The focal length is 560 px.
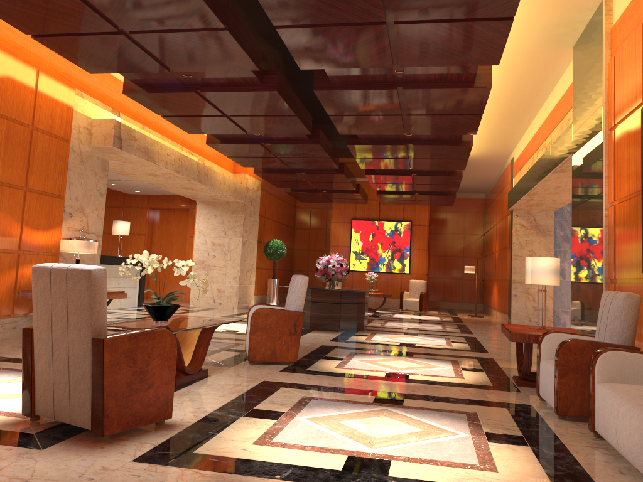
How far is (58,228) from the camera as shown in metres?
7.71

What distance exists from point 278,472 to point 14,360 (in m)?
3.82

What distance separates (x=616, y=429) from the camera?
3.11 meters

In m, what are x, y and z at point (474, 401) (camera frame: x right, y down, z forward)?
(1.27, 1.51, 4.60)

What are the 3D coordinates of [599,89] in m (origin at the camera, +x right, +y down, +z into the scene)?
(3.09, -1.44, 6.18)

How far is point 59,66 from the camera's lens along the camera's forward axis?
766 centimetres

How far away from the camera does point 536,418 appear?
4.13 m

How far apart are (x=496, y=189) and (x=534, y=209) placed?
3595mm

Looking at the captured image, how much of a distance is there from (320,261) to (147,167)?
11.7ft

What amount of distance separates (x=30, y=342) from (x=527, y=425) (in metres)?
3.32

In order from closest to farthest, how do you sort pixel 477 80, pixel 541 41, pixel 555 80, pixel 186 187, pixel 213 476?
pixel 213 476
pixel 477 80
pixel 541 41
pixel 555 80
pixel 186 187

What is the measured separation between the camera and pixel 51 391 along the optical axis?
3246 mm

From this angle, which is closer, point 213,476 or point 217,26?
point 213,476

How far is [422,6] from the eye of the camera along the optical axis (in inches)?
186

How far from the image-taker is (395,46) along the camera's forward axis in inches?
221

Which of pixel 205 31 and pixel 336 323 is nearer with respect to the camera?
pixel 205 31

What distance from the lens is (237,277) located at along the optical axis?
46.6 ft

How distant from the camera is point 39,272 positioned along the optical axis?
328 cm

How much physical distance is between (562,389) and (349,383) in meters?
1.85

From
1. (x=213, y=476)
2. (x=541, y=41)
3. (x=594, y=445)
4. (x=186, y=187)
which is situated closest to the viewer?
(x=213, y=476)

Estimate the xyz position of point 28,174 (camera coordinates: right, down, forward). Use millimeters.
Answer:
(-3739, -570, 7103)

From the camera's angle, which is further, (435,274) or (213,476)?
(435,274)

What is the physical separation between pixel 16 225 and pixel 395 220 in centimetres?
1290
